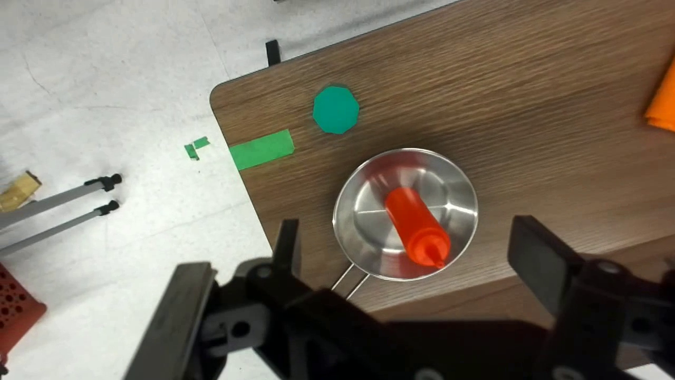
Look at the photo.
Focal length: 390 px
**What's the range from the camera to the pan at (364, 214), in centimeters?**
39.1 cm

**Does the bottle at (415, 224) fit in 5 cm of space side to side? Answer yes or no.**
yes

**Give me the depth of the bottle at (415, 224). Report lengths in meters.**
0.318 m

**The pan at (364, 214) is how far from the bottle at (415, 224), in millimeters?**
83 mm

